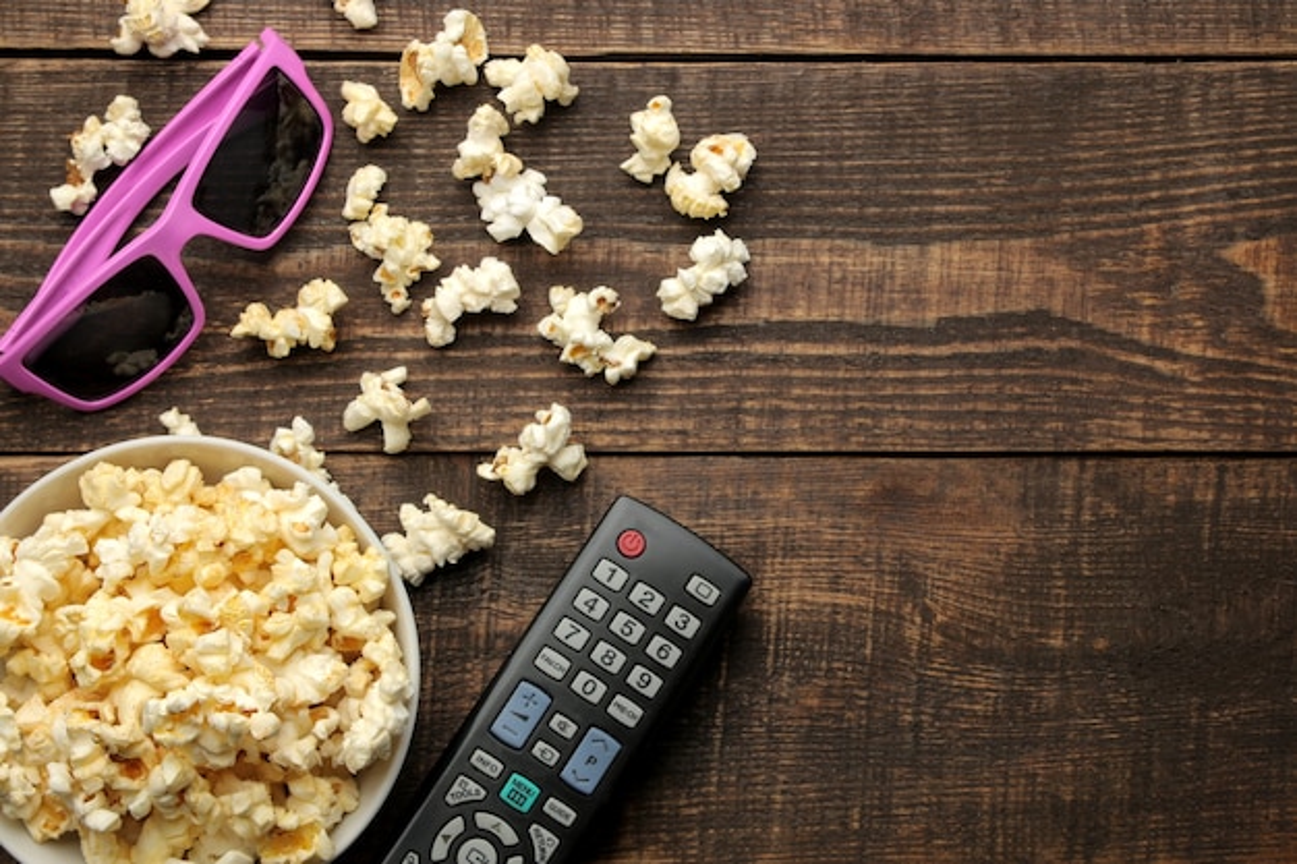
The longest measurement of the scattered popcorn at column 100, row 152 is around 4.3 cm.
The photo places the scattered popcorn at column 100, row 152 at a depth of 83.0 cm.
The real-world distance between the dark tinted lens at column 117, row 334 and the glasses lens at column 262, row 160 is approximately 7.2 cm.
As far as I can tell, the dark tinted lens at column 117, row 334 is 82.1 cm from the camera.
